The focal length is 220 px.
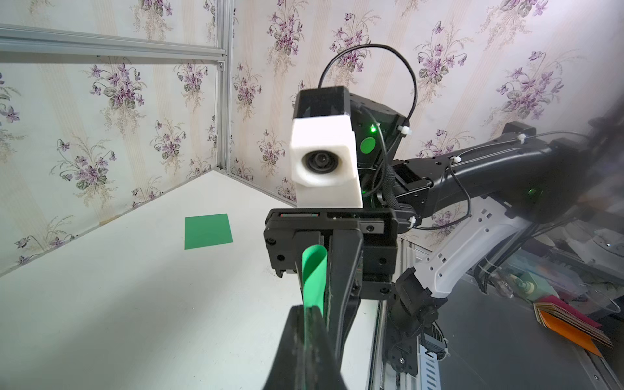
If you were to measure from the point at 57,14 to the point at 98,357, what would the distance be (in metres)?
0.566

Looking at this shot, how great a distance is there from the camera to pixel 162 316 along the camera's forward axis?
422 mm

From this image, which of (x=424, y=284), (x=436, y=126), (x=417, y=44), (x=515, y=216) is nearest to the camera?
(x=515, y=216)

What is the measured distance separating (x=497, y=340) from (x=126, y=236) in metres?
0.953

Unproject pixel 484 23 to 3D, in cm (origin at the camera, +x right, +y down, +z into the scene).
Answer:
(41.2, -36.8, 50.9)

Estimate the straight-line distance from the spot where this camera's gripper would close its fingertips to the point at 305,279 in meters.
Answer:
0.016

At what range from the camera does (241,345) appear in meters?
0.413

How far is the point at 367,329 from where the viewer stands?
1.625ft

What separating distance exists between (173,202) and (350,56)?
675 millimetres

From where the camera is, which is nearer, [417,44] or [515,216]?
[515,216]

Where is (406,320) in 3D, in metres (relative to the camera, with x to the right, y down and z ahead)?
(0.213, 0.263, 0.477)

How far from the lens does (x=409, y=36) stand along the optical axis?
1.877 feet

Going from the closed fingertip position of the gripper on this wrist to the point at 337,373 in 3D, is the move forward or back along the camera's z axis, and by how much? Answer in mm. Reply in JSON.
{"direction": "back", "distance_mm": 35}

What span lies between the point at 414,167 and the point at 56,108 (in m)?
0.673

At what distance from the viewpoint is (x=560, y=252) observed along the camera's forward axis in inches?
30.19

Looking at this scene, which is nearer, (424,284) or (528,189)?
(528,189)

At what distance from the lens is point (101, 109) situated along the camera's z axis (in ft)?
1.657

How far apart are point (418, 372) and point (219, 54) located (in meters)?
0.972

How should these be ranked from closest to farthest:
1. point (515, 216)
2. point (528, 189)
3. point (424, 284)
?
point (528, 189) → point (515, 216) → point (424, 284)

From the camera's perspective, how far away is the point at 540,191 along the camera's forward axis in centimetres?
30.9

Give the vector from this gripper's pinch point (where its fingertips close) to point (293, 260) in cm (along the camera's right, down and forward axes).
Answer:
(-1.2, 0.3, 8.6)

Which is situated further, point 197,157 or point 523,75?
point 197,157

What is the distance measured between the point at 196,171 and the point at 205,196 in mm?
173

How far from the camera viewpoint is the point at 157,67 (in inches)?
23.06

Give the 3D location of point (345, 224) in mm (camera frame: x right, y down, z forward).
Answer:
(27, 22, 157)

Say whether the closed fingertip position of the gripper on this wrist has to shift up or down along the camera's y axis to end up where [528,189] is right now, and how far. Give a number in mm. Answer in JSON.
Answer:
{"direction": "up", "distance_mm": 54}

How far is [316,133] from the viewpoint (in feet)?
0.346
